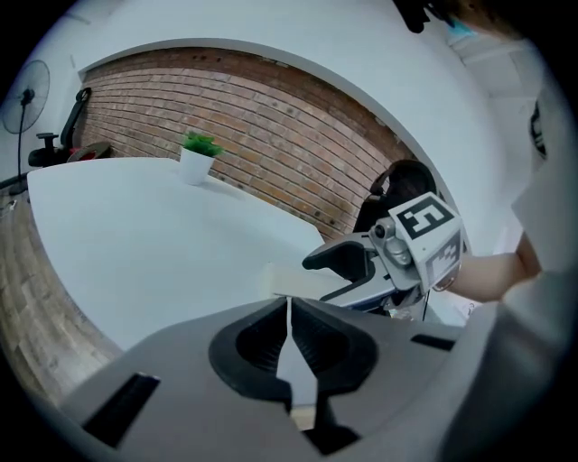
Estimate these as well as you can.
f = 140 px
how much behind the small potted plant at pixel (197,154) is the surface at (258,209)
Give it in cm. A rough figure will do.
15

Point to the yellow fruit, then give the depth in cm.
No yellow fruit visible

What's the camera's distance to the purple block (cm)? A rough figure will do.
Not in frame

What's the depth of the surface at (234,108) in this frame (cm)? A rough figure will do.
54

